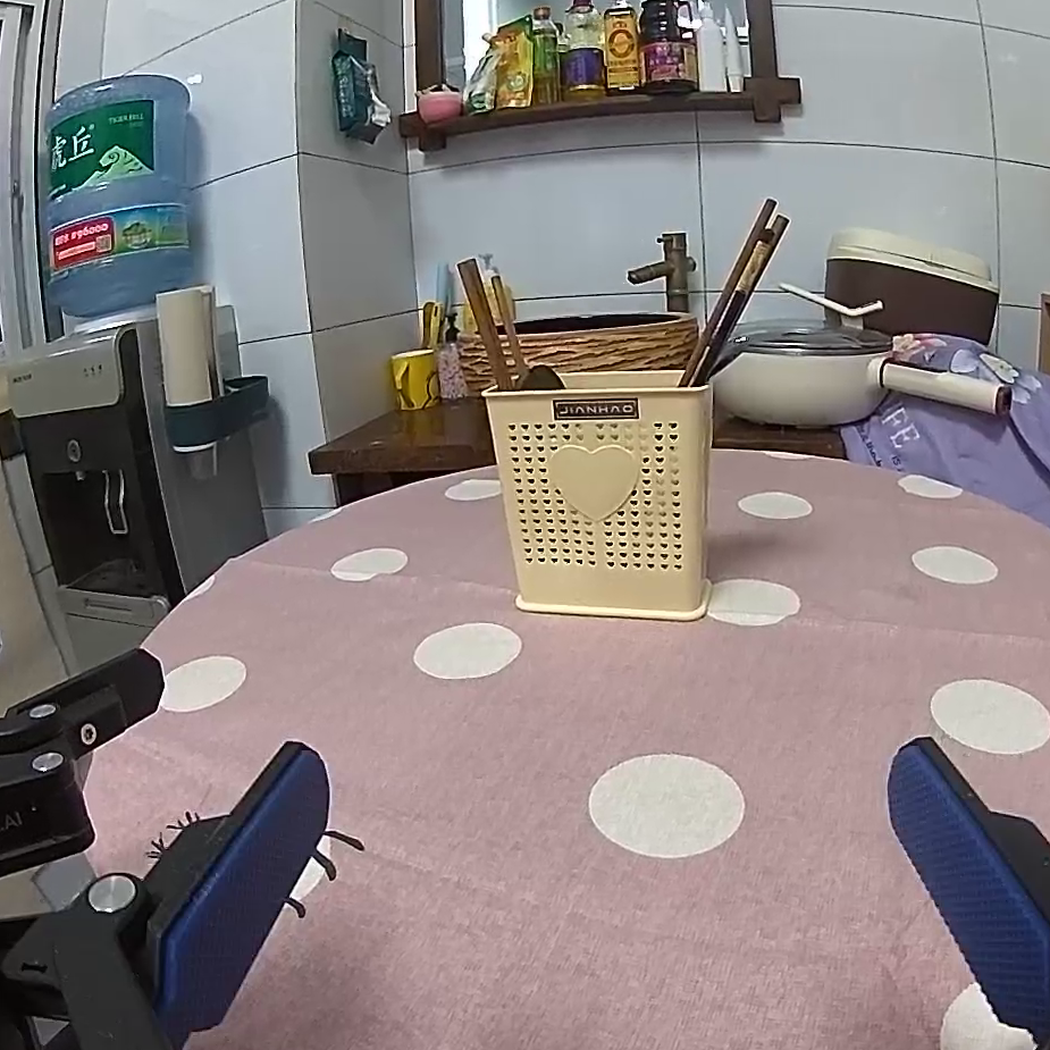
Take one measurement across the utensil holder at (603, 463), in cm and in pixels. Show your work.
True size ≈ 13.4 cm
Edge pixels: (502, 495), (706, 495)
Apparent size = 706 - 502 = 204 px
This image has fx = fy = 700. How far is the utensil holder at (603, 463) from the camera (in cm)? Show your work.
Distance = focal length · true size / apparent size = 700 · 13.4 / 204 = 46.0 cm
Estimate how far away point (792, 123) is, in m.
1.121
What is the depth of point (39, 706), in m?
0.117
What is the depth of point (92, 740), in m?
0.129
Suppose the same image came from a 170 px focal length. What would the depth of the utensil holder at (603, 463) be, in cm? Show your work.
Distance = focal length · true size / apparent size = 170 · 13.4 / 204 = 11.2 cm
